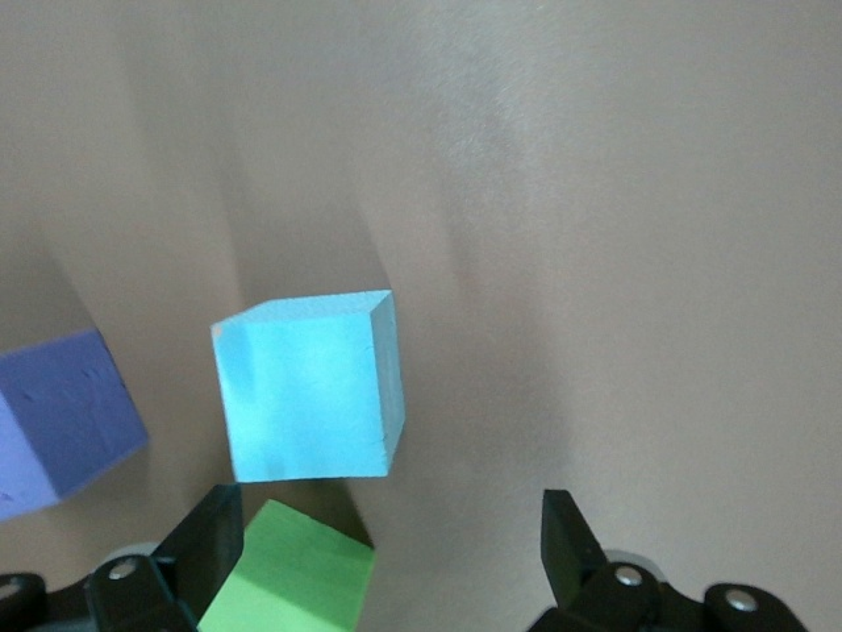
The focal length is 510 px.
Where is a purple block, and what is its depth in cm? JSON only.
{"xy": [71, 424], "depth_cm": 21.7}
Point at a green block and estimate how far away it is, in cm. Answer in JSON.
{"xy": [299, 578], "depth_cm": 21.7}
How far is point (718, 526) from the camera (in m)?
0.244
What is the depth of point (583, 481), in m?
0.245
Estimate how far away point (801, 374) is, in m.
0.228
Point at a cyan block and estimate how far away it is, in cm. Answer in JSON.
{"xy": [308, 368], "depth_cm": 18.2}
